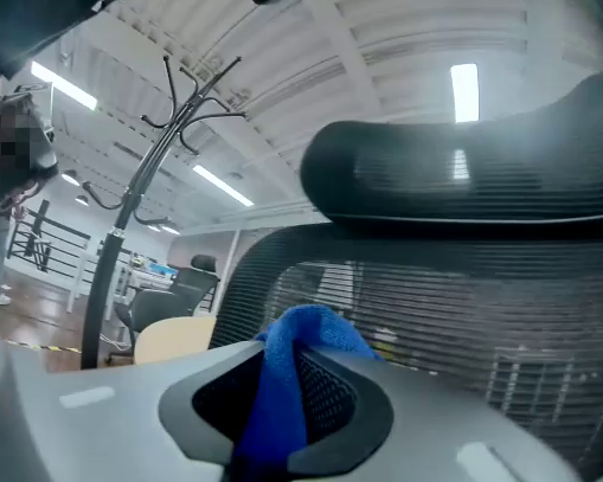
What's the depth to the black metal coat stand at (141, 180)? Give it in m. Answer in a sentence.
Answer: In this image, the depth of the black metal coat stand at (141, 180) is roughly 0.400 m.
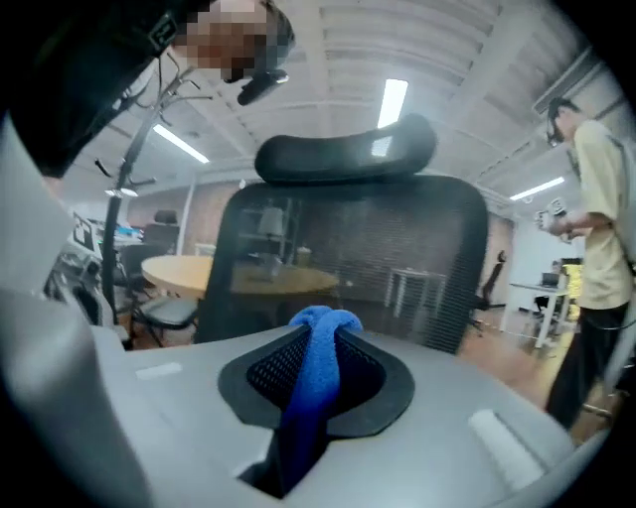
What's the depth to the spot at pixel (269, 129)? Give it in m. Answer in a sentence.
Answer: In this image, the depth of the spot at pixel (269, 129) is roughly 2.186 m.
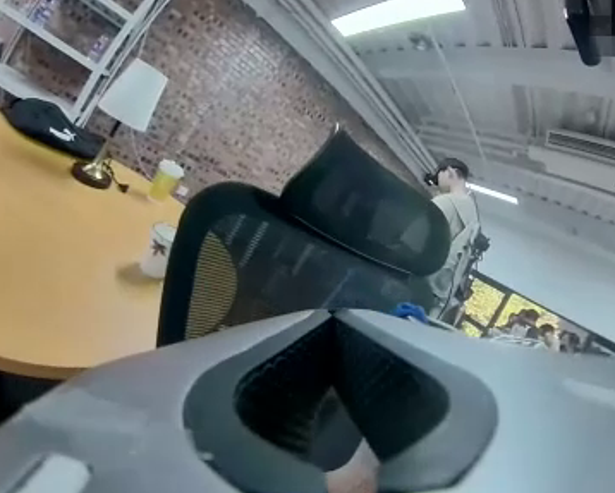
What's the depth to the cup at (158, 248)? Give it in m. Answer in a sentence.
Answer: In this image, the depth of the cup at (158, 248) is roughly 0.465 m.
